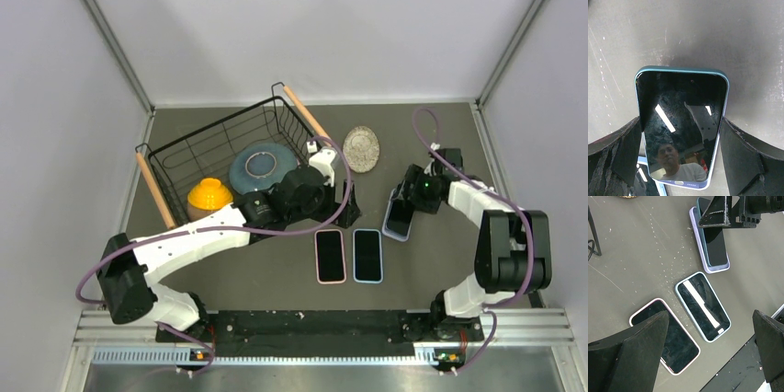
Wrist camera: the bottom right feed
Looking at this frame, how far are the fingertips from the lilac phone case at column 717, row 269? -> 241 millimetres.
